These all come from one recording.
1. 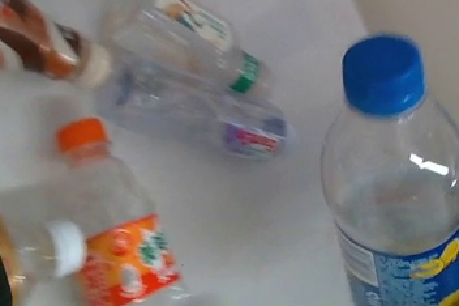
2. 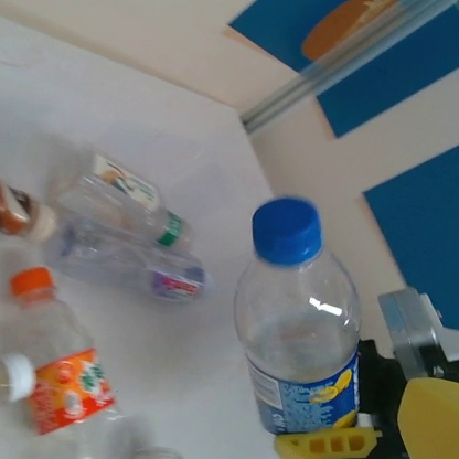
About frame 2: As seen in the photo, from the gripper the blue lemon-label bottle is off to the right.
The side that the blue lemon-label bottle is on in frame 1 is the right.
